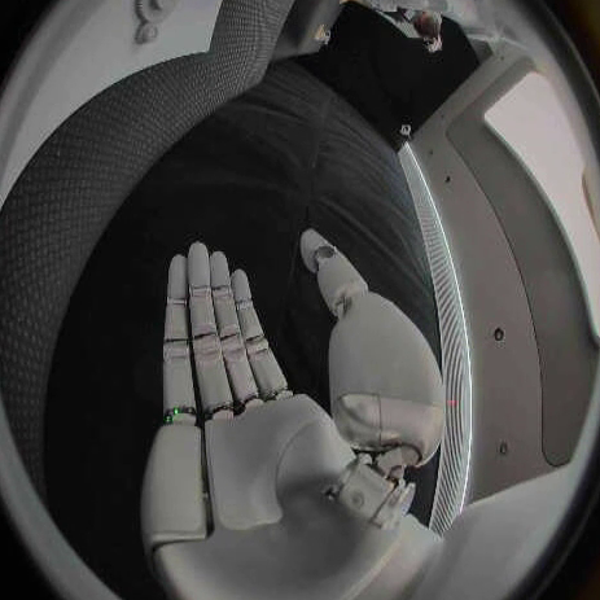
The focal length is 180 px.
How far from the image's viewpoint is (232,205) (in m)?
0.657

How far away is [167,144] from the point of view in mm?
208

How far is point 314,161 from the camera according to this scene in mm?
1031

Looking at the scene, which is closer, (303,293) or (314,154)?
(303,293)

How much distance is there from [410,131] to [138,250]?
3748 millimetres

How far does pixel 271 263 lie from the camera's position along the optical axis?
684 mm

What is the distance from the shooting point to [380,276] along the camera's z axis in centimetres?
108.1

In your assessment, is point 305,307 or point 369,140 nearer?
point 305,307

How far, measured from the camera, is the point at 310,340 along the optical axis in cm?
68.8

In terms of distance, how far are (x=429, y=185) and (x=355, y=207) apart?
2.017 m

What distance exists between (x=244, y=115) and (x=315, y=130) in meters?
0.616

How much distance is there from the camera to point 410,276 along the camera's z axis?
1332mm

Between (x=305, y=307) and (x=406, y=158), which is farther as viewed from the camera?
(x=406, y=158)

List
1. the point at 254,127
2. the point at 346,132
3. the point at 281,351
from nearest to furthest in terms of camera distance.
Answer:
the point at 281,351
the point at 254,127
the point at 346,132

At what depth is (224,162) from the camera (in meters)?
0.685

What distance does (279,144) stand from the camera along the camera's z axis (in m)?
0.907

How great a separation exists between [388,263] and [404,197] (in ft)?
3.994

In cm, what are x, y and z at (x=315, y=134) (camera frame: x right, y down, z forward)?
(13.4, -106.0, 115.4)

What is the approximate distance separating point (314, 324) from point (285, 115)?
1244mm

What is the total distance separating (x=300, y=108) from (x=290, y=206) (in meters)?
1.040

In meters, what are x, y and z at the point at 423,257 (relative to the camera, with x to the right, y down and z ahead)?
(1.352, -0.369, 1.626)

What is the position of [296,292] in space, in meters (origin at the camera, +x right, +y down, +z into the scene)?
(-0.016, -0.026, 0.711)

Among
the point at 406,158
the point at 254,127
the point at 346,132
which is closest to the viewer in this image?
the point at 254,127
